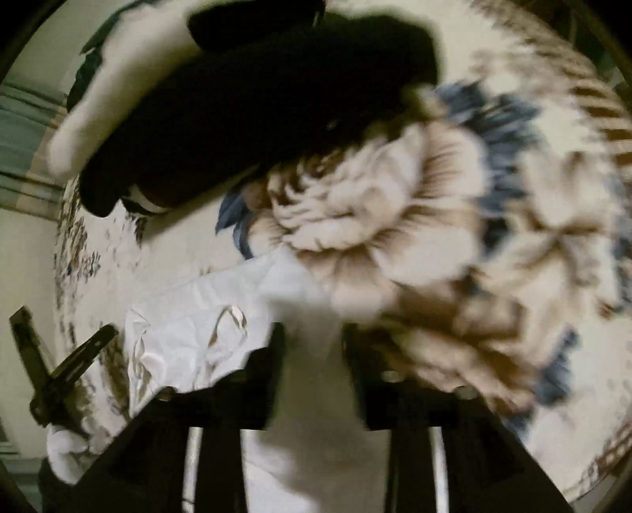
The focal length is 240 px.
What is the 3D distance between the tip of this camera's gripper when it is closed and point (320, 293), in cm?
5.9

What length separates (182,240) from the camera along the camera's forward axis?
0.251 meters

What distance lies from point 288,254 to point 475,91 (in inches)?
9.32

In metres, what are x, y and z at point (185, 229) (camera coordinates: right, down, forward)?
(-0.150, -0.044, 0.250)

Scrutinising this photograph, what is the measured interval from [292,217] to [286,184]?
0.102ft

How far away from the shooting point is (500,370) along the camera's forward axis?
0.127 metres

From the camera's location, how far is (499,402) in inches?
4.83

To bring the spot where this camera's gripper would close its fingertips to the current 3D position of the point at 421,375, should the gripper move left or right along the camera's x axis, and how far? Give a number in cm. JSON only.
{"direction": "right", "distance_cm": 7.6}

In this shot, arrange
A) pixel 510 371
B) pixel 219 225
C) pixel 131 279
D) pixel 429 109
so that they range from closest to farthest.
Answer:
pixel 510 371
pixel 429 109
pixel 219 225
pixel 131 279

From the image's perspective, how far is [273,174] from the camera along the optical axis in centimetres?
21.0

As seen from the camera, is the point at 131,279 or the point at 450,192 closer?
the point at 450,192

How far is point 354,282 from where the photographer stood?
0.177 m

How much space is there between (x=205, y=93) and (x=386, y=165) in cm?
15.2

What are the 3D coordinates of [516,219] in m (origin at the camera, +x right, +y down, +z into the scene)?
(0.149, -0.036, 0.131)

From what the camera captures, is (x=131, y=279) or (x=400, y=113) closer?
(x=400, y=113)

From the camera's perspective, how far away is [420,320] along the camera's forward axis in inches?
6.17

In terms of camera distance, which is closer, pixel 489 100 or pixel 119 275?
pixel 489 100

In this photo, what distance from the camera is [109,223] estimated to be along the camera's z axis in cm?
35.5

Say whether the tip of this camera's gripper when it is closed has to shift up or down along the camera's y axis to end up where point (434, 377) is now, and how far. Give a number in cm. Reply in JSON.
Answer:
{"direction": "down", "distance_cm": 4.3}

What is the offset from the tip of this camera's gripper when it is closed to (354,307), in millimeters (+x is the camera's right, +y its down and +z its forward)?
(28, -7, 46)

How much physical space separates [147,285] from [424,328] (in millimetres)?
327

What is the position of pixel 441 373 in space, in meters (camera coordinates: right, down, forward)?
(0.090, 0.076, 0.146)

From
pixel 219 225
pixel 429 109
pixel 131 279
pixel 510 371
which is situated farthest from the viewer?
pixel 131 279

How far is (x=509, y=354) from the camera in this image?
126mm

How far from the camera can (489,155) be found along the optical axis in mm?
140

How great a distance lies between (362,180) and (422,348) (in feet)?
0.440

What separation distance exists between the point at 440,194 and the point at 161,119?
22.9cm
